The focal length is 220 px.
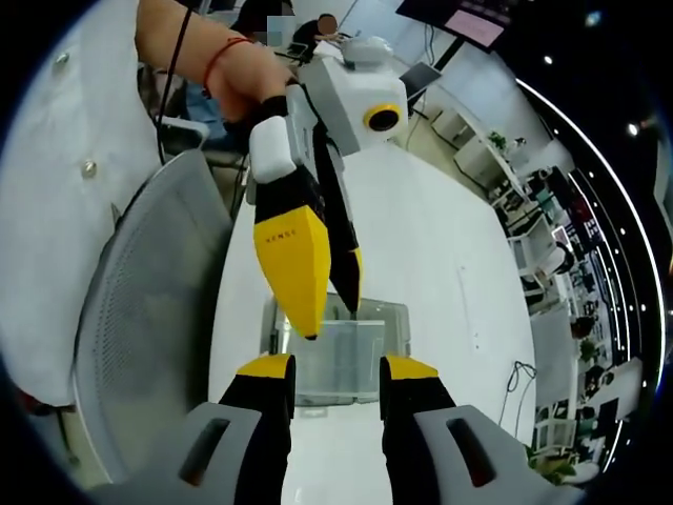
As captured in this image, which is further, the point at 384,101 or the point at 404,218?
the point at 404,218

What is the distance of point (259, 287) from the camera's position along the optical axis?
1.039 ft

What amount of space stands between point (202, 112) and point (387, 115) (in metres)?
0.956

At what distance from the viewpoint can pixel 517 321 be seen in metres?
0.645

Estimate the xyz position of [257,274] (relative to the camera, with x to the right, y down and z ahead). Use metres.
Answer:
(-0.122, 0.026, 0.325)

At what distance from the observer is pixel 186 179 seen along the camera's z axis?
0.697 feet

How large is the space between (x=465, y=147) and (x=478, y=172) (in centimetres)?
50.5

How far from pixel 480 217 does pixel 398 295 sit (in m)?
0.713

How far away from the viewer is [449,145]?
3.885 metres

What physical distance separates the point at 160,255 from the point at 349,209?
21.5 centimetres

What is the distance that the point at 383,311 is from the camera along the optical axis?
1.184 ft

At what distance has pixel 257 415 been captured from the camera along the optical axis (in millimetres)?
57

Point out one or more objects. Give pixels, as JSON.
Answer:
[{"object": "grey mesh chair", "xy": [148, 317]}]

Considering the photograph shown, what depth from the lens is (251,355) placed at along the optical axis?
0.268 metres

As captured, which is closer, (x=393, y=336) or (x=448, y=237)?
(x=393, y=336)

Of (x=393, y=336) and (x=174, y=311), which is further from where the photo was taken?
(x=393, y=336)

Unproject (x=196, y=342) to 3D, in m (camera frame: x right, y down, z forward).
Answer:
(-0.193, 0.118, 0.245)

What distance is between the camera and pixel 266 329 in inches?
11.58
